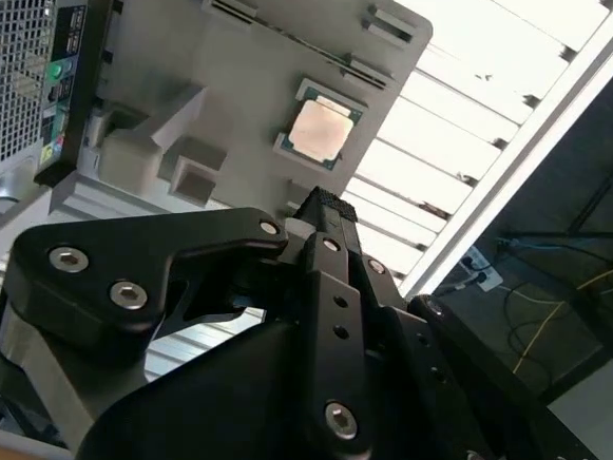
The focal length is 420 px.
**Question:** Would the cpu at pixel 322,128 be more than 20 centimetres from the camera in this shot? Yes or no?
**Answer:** Yes

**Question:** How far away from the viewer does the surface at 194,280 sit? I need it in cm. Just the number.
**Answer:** 9.8

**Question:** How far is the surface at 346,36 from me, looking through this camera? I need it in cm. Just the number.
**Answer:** 31.3

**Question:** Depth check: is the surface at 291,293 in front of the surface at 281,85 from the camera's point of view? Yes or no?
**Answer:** Yes

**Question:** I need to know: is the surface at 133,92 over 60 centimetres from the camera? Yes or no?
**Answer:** No

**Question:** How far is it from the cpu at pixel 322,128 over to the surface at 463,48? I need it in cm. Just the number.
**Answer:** 12.3

